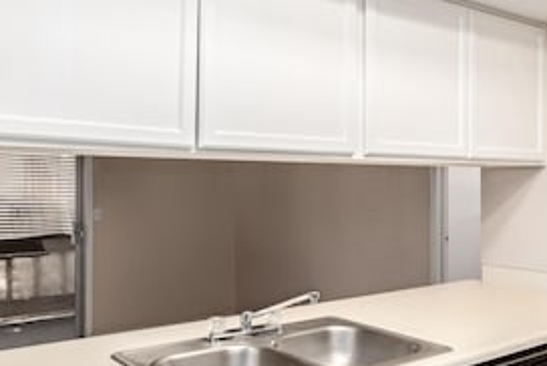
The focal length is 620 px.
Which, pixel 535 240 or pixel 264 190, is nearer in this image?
pixel 535 240

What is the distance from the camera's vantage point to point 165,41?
63.1 inches

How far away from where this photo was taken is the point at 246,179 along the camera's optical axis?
586 cm

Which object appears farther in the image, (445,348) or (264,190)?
(264,190)

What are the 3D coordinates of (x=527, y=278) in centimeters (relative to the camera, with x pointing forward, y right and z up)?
(270, 113, -42)

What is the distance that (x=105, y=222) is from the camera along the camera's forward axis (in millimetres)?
5330

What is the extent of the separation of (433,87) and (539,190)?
85 cm

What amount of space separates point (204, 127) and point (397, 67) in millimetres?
794

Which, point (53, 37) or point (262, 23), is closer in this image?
point (53, 37)

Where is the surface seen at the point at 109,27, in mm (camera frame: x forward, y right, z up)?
(1522, -400, 383)

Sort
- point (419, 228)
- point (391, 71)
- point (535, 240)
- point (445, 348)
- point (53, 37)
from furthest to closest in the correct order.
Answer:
point (419, 228)
point (535, 240)
point (391, 71)
point (445, 348)
point (53, 37)

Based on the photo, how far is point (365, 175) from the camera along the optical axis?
181 inches

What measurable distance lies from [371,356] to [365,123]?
30.0 inches

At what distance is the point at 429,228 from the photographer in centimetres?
406

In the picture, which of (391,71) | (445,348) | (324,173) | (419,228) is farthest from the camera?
(324,173)

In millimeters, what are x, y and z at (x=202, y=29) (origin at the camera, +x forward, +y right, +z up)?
(1655, -189, 412)

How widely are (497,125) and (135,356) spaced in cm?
163

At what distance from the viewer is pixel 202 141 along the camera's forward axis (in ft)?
5.46

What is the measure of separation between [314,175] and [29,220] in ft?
8.21

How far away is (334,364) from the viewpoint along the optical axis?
6.71 ft

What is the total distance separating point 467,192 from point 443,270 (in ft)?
1.80

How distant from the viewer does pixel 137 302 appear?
5.48 metres

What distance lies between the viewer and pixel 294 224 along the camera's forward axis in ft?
17.3
